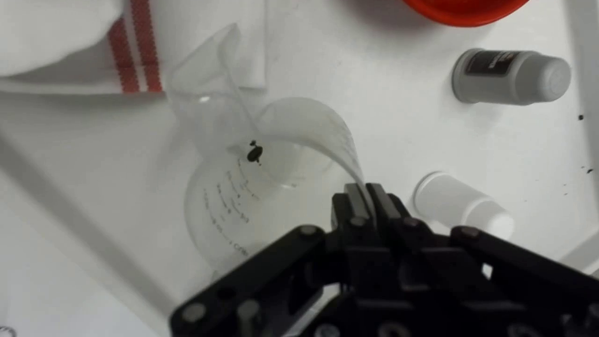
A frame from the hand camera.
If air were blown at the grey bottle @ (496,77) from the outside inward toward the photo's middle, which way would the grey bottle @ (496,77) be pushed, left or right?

left

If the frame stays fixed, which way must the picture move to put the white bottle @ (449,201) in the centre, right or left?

left

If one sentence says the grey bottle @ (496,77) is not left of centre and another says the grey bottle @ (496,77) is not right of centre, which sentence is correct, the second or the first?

the first

